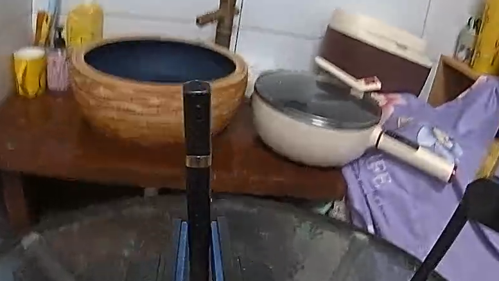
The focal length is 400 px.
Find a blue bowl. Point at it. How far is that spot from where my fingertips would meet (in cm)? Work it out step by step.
Where the fingertips would meet: at (200, 230), depth ~ 13.1 cm
Blue bowl: at (160, 98), depth ~ 69.6 cm
Forward = object depth - fingertip depth = 69.6 - 13.1 = 56.5 cm
Right of the fingertips ~ -7.1 cm
Down from the fingertips ~ -8.7 cm
Total distance = sqrt(forward**2 + right**2 + down**2) = sqrt(56.5**2 + (-7.1)**2 + (-8.7)**2) = 57.6 cm
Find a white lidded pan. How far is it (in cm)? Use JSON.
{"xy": [315, 126], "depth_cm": 71.3}
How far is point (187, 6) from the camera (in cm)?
104.7
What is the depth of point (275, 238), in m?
0.592
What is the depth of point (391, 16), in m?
1.071
